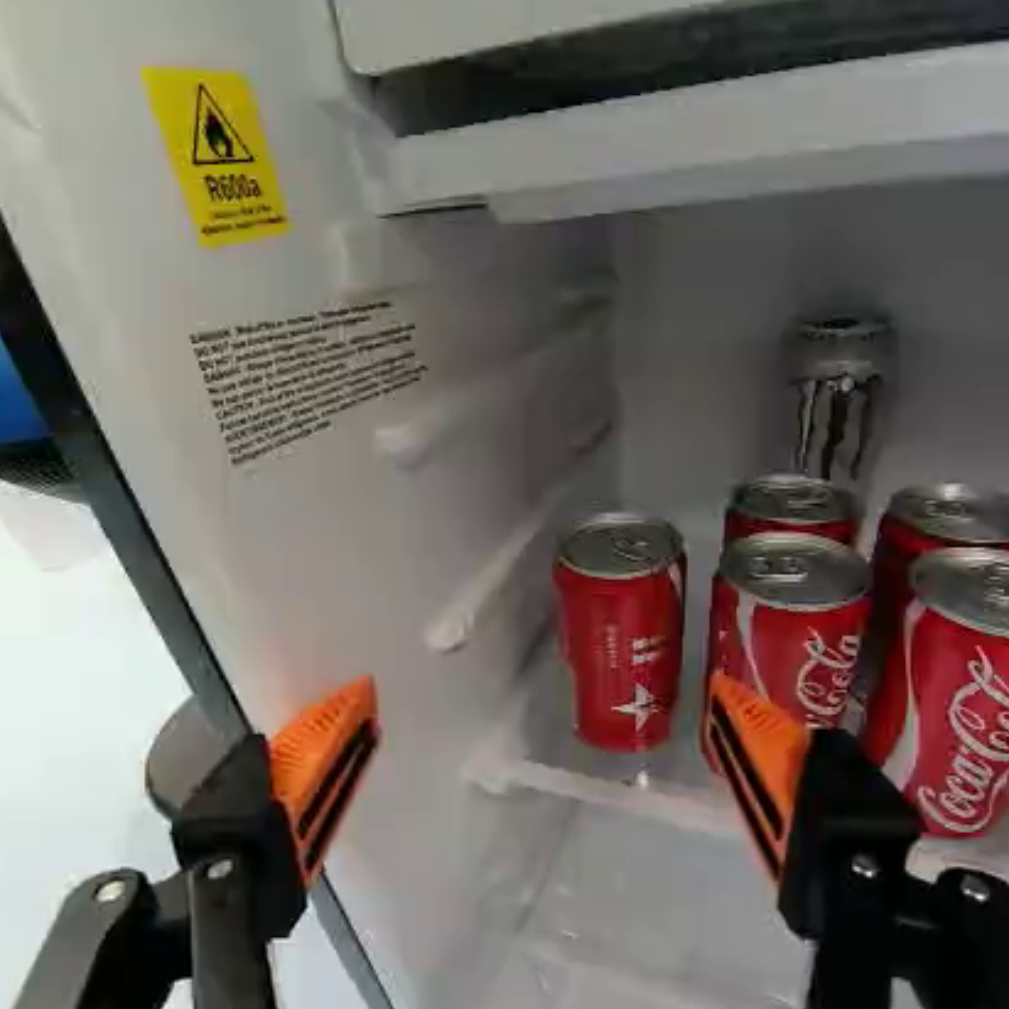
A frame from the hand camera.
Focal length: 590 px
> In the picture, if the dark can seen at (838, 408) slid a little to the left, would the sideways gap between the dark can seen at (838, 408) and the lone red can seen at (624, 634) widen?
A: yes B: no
B
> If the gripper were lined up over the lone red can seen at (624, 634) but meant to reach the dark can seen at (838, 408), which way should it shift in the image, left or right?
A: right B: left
A
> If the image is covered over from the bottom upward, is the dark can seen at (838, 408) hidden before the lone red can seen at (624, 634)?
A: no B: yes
A
